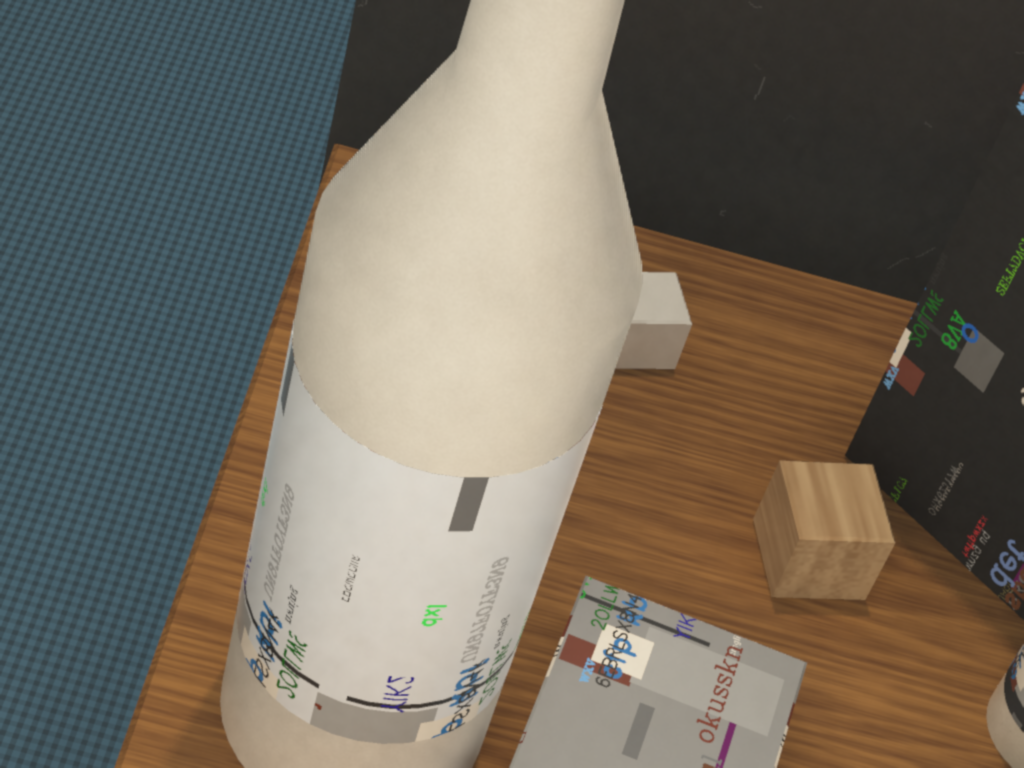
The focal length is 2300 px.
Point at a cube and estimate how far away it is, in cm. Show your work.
Position in the image: (823, 530)
Endpoints: (822, 598), (825, 463)
Size in the image = √((825 − 822)² + (598 − 463)²) = 135 px
Actual size ≈ 4.2 cm
Distance from the camera = focal length × actual size / size in the image = 2300 × 4.2 / 135 = 71.6 cm
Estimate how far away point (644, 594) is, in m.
0.70
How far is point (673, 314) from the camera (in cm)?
75.7
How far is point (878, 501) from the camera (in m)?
0.71
